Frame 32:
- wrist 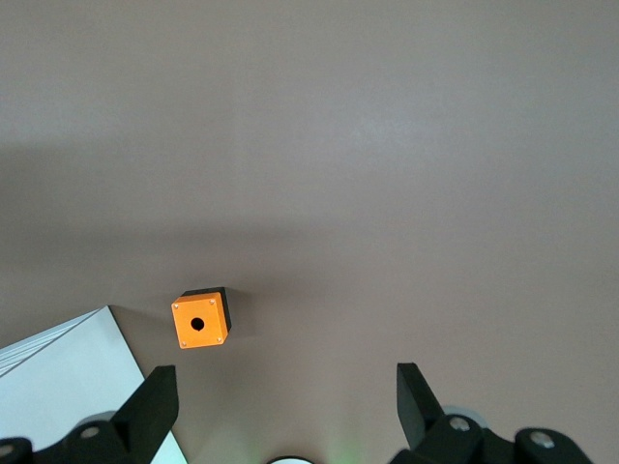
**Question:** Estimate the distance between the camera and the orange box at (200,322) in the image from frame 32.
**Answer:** Estimated at 599 mm.

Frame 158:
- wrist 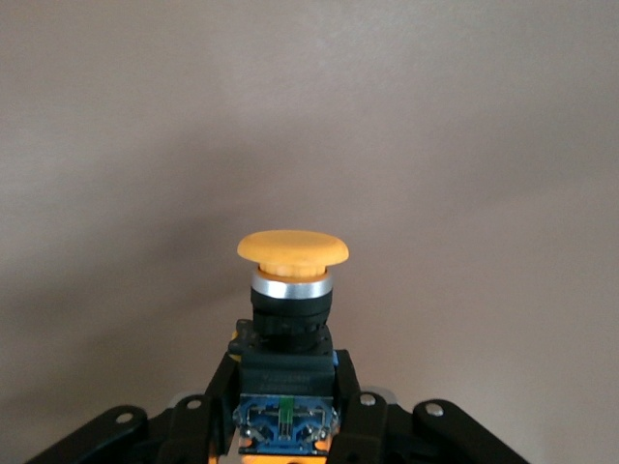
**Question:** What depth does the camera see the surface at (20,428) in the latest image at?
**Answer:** I'd estimate 385 mm.

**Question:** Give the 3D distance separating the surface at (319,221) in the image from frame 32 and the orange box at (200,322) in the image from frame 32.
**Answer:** Roughly 252 mm in a straight line.

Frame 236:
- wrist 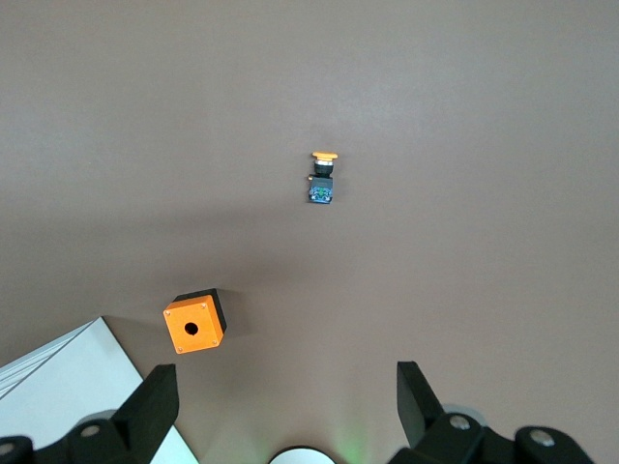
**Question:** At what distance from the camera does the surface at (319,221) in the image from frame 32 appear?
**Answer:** Roughly 623 mm from the viewpoint.

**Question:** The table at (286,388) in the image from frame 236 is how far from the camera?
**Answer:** That's 685 mm.

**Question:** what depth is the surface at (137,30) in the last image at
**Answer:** 551 mm from the camera.

